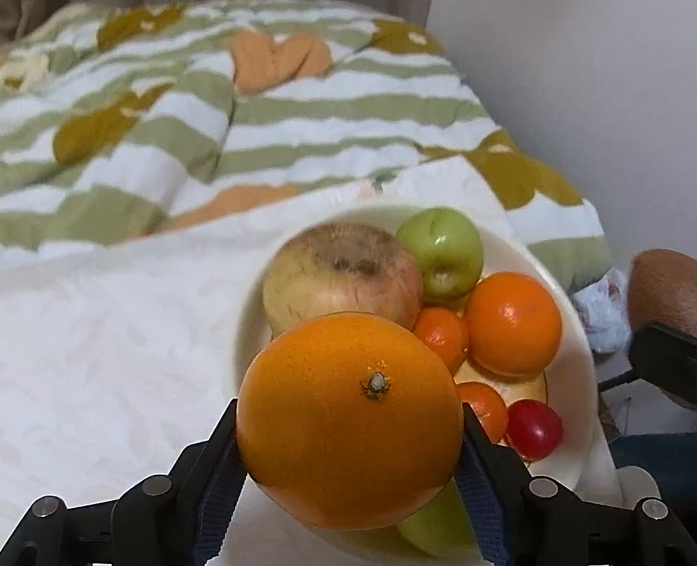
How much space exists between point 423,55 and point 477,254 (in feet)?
2.536

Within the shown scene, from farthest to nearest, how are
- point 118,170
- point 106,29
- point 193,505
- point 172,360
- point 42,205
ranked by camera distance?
point 106,29 → point 42,205 → point 118,170 → point 172,360 → point 193,505

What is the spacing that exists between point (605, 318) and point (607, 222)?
0.616 feet

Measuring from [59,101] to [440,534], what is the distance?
32.83 inches

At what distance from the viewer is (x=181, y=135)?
47.9cm

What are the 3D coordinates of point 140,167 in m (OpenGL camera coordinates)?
(-0.246, 0.140, -0.420)

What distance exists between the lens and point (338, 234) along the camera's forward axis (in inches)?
7.05

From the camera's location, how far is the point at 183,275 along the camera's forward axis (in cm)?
22.5

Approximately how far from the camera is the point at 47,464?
15.1 cm

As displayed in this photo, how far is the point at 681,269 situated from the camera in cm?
9.9

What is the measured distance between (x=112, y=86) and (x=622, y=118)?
0.924 meters

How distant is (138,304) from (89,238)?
23.1 cm

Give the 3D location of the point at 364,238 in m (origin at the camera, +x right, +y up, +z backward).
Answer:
(0.007, 0.020, -0.177)

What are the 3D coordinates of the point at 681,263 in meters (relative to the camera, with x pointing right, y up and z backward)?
(0.111, 0.008, -0.100)

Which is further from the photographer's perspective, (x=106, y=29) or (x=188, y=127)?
(x=106, y=29)

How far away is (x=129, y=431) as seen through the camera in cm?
17.2

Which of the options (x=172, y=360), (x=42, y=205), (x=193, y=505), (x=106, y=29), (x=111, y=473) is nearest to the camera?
(x=193, y=505)

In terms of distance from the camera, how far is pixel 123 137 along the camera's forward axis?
0.442 metres

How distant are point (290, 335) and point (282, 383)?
0.57 inches

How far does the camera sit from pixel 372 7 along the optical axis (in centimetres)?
112.6

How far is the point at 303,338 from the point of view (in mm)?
91

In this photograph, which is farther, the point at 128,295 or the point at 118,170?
the point at 118,170

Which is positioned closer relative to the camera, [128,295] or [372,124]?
[128,295]
